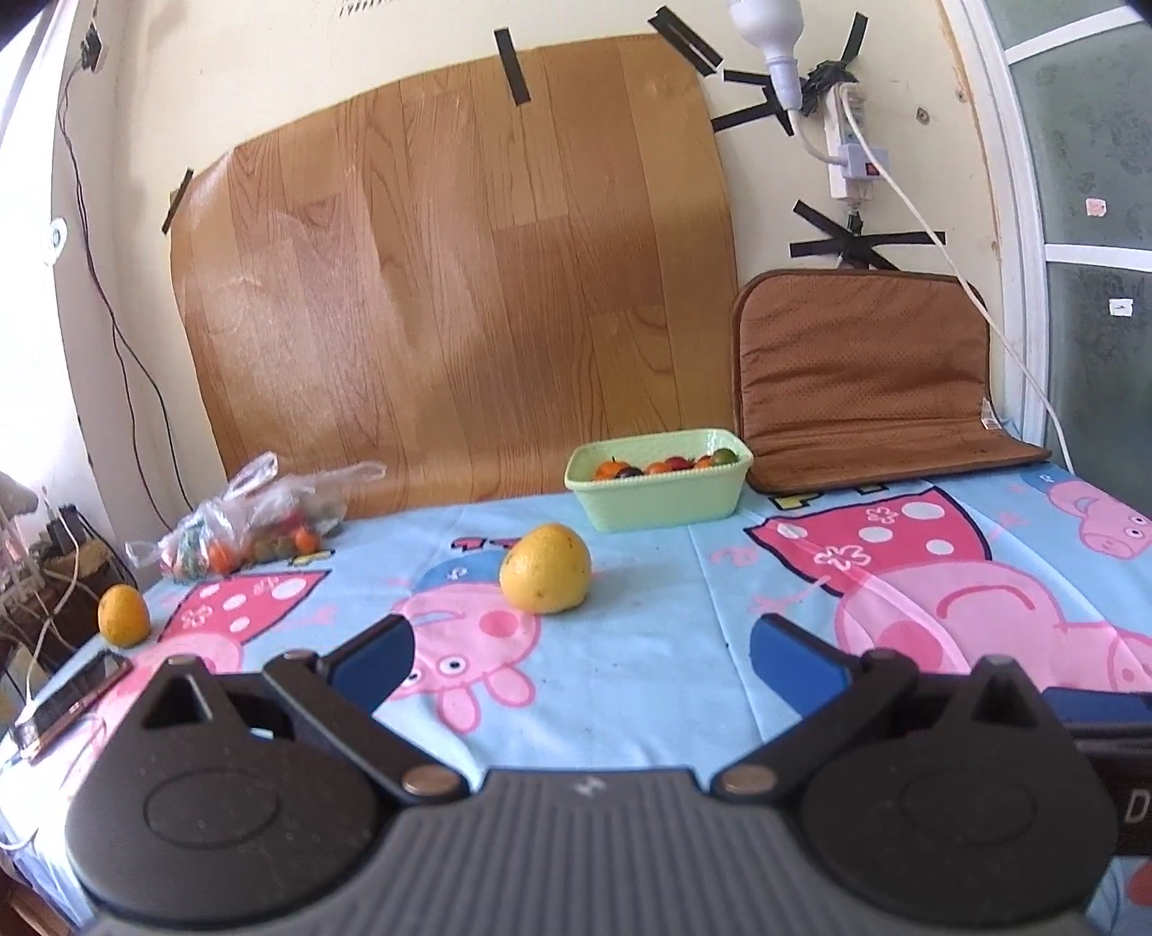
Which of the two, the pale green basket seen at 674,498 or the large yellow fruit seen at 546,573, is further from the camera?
the pale green basket
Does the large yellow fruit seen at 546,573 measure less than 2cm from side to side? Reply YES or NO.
NO
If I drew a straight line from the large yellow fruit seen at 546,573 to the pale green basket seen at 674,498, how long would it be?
about 15.8cm
